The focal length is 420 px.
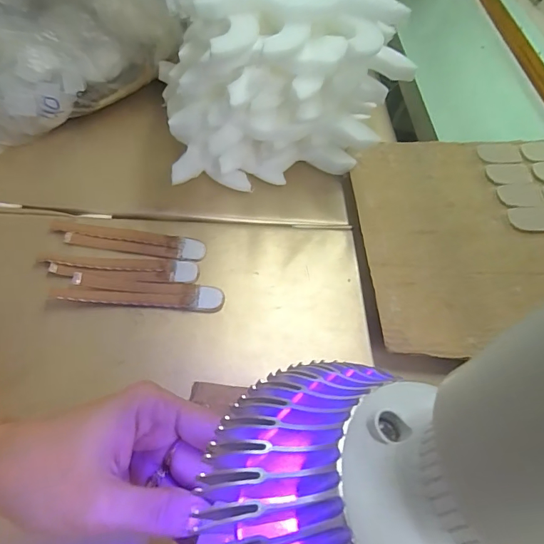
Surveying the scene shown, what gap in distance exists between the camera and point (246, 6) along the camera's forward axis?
37.6cm

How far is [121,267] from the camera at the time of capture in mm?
407

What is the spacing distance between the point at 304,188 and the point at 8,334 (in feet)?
1.114

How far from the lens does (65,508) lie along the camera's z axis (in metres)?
0.189

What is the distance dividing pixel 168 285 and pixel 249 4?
10.90 inches

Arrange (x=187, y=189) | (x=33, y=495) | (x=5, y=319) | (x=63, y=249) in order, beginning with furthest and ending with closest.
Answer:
1. (x=187, y=189)
2. (x=63, y=249)
3. (x=5, y=319)
4. (x=33, y=495)

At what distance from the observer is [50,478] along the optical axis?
0.191 metres

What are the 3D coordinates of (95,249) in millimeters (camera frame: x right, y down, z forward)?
(-177, -23, 416)

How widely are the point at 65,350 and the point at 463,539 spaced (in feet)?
1.199

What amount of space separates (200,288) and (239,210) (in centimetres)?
11.4

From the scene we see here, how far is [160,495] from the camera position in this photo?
0.202m

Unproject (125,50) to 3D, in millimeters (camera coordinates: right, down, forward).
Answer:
(-174, -262, 471)

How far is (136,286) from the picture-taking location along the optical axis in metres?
0.401

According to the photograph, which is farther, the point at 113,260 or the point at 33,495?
the point at 113,260

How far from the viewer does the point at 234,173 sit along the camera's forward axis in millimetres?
466

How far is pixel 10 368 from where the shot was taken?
35.6 centimetres

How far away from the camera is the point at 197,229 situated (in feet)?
1.468

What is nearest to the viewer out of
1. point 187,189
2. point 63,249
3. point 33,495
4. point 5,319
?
point 33,495

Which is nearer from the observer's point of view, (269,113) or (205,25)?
(205,25)

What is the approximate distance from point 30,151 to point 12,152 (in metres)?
0.018

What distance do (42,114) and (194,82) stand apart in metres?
0.192

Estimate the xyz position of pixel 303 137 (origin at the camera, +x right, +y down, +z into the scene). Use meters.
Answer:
(0.034, -0.145, 0.445)
